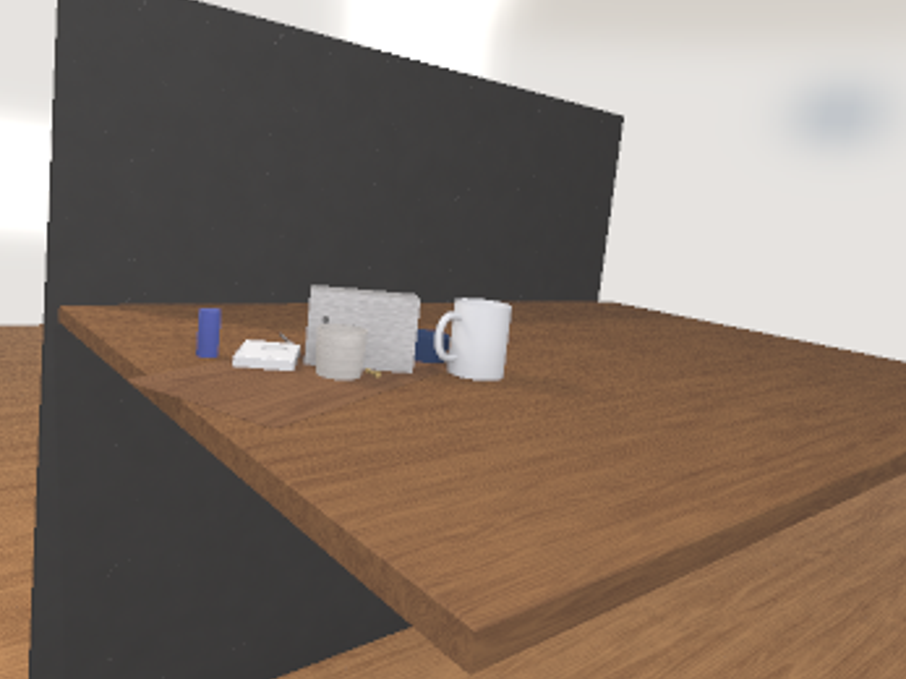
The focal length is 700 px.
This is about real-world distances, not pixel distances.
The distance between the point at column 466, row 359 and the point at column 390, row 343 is 10.3 cm.
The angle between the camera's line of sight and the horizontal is 11 deg.
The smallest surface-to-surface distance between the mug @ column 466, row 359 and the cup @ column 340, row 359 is 9.3 cm.
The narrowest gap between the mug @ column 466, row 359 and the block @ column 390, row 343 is 2.4 cm.
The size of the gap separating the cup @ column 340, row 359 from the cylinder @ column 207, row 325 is 13.1 cm.
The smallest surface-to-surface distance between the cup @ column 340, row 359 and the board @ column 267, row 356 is 2.7 cm.
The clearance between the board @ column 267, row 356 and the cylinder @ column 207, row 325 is 2.7 cm.
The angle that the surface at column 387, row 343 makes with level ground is 90 deg.
